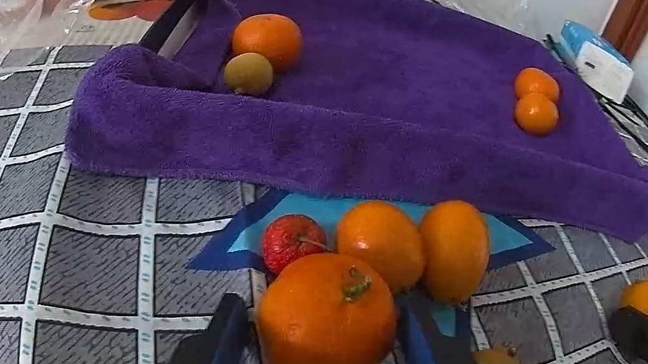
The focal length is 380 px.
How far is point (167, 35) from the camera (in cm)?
19.9
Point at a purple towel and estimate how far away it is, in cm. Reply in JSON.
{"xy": [396, 103], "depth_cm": 22.5}
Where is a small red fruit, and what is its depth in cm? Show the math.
Position in the image: (292, 235)
Edges: (261, 254), (319, 226)
Size in pixels = sqrt((319 - 261)^2 + (254 - 226)^2) = 64 px
Real size ≈ 2.3 cm
Distance from the camera = focal length * real size / size in pixels = 380 * 2.3 / 64 = 13.7 cm
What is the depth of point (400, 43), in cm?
29.5
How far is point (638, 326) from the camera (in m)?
0.13
